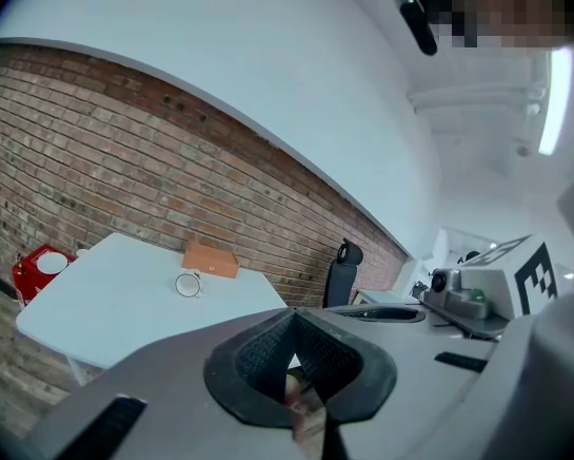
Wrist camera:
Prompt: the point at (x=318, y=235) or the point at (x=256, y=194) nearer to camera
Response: The point at (x=256, y=194) is nearer.

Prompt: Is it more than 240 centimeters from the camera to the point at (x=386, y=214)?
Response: no

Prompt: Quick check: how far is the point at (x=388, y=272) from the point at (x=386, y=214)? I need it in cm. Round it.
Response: Just about 110 centimeters.

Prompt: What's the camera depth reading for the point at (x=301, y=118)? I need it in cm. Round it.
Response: Close to 65 centimeters.

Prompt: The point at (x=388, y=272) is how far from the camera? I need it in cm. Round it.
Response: Depth: 188 centimeters.

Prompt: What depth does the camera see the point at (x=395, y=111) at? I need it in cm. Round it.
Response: I'd estimate 100 centimeters.

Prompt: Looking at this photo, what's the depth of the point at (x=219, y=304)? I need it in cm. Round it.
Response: Roughly 47 centimeters.

